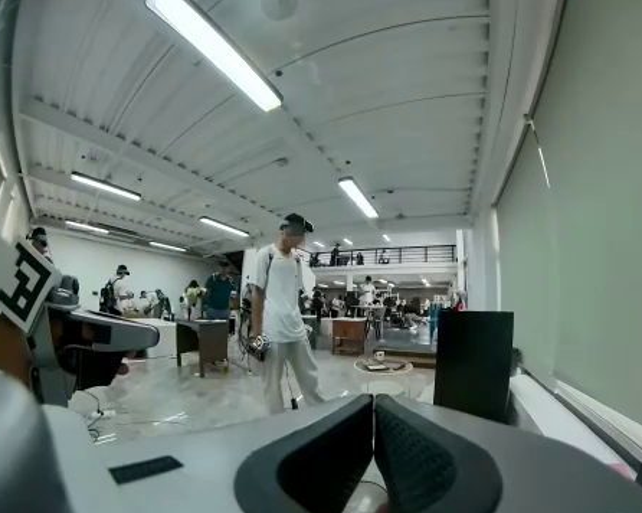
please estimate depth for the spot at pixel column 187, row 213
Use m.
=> 4.7 m, roughly.
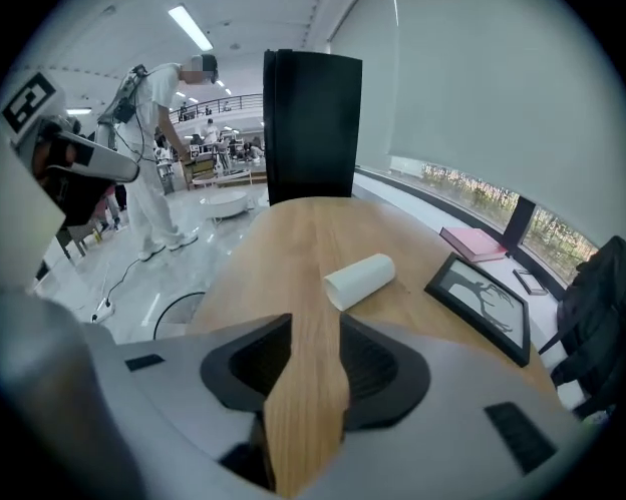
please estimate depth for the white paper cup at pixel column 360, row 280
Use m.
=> 0.2 m, roughly.
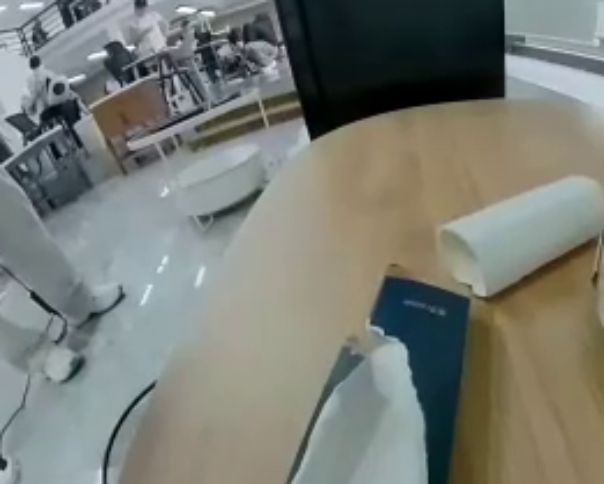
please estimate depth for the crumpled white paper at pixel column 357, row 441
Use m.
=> 0.1 m, roughly.
